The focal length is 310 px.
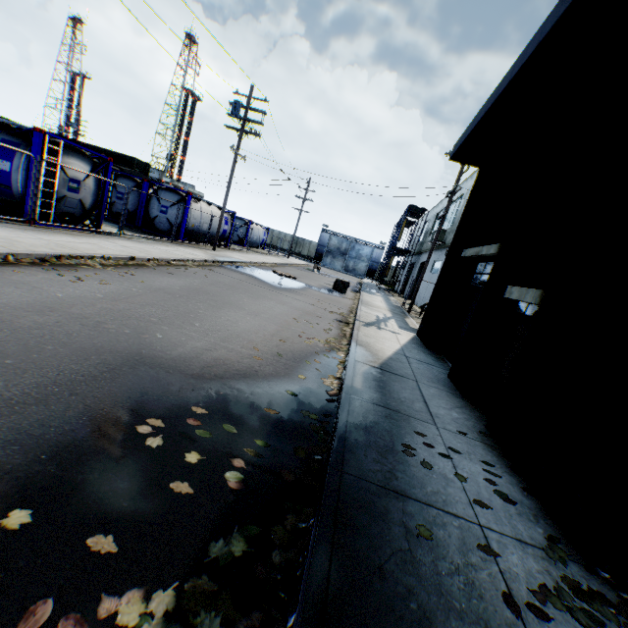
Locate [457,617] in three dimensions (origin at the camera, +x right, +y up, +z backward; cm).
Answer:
(91, -193, -200)

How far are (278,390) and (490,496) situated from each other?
289 cm

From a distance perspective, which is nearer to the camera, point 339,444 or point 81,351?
point 339,444

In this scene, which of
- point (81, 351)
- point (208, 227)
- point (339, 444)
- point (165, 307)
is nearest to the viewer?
point (339, 444)

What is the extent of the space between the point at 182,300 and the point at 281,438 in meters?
5.39

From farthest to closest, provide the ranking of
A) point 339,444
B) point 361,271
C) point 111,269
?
point 361,271 > point 111,269 > point 339,444

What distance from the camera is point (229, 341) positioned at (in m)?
6.03

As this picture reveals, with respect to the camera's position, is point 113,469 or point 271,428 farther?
point 271,428

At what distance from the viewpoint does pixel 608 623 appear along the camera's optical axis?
229 centimetres

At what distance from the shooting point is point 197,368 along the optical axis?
4.61m

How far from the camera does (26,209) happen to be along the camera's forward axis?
10273 mm

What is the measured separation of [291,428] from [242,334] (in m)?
3.28

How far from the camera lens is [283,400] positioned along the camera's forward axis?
4.45 m

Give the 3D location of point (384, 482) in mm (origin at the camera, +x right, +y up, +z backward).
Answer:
(686, -1644, -3068)

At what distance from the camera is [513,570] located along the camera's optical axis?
2496mm

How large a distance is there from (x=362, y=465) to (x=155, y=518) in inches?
74.9

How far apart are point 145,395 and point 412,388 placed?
4.55 m

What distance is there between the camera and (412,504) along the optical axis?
2.88 metres

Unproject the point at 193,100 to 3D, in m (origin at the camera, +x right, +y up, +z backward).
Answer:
(-25.91, 46.01, -67.69)

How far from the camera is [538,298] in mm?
4832

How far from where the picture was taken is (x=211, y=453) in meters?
3.03

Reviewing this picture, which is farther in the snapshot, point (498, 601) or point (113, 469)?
point (113, 469)

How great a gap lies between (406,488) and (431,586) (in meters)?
0.95
